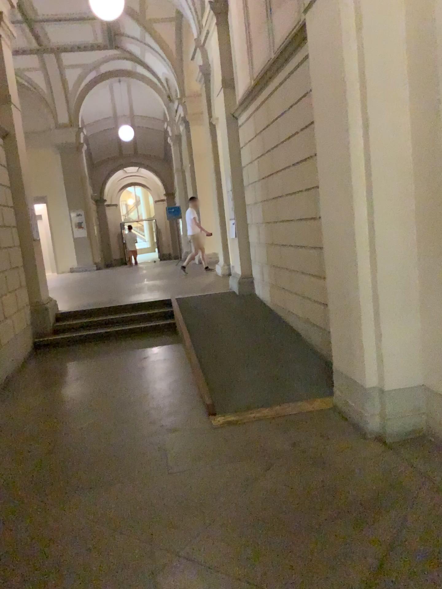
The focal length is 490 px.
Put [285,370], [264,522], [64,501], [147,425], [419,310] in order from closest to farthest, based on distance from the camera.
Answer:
[264,522]
[64,501]
[419,310]
[147,425]
[285,370]

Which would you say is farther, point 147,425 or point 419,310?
point 147,425

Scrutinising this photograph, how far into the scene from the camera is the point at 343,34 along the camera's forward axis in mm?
2932

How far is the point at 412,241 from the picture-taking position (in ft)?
9.90

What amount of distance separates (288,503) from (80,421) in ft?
6.89

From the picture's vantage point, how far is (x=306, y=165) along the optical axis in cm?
473

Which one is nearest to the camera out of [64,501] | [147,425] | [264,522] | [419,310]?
[264,522]

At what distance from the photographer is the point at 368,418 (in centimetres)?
323

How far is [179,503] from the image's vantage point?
267 cm

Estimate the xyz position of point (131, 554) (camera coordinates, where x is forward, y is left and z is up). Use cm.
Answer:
(229, 42, -122)

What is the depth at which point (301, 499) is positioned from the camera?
259cm

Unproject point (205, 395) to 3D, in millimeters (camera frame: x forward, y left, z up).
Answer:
(4188, 145, -881)

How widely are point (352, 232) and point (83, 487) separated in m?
2.29

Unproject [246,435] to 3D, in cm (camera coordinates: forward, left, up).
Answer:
(345, -17, -100)

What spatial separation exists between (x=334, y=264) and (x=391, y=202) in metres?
0.66

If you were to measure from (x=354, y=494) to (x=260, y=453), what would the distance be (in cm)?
74

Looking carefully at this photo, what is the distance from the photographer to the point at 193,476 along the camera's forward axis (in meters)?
2.95

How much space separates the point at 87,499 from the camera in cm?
281

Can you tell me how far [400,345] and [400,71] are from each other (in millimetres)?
1648

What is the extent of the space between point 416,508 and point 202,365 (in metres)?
2.62

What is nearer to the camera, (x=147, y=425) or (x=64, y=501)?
(x=64, y=501)

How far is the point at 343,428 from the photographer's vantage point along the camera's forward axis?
11.2 feet
